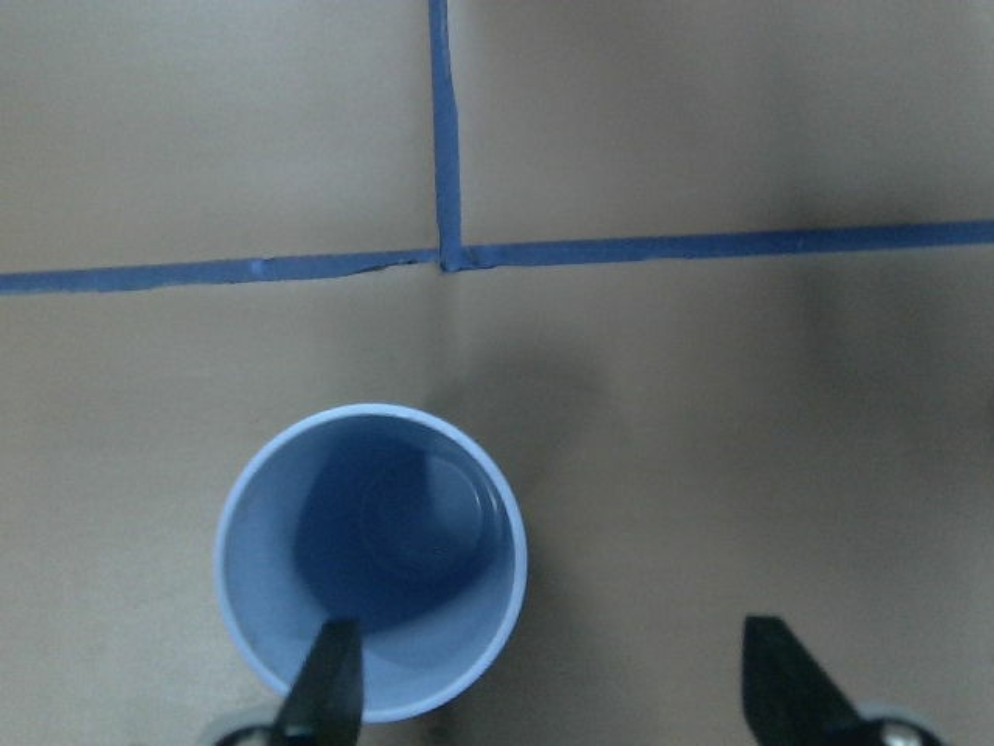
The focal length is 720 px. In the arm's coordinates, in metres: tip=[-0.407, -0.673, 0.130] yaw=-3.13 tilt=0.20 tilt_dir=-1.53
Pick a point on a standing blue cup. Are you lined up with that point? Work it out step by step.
Standing blue cup: pixel (370, 560)
Going straight down, the gripper lands at: (535, 551)
Offset right in the picture ≈ -0.063 m
Offset up in the picture ≈ -0.001 m
Picture right, in the arm's axes = (cos(yaw), sin(yaw)) = (cos(-3.13), sin(-3.13)) = (-1.000, -0.012)
Picture up, in the arm's axes = (-sin(yaw), cos(yaw)) = (0.012, -1.000)
Move = offset right × picture right + offset up × picture up = -0.063 × (-1.000, -0.012) + (-0.001) × (0.012, -1.000) = (0.063, 0.002) m
Goal = tip + move = (-0.407, -0.673) + (0.063, 0.002) = (-0.344, -0.671) m
Length of the move = √(0.063² + 0.002²) = 0.063 m
Lined up (within 0.02 m)? 0.063 ≥ 0.02, so no
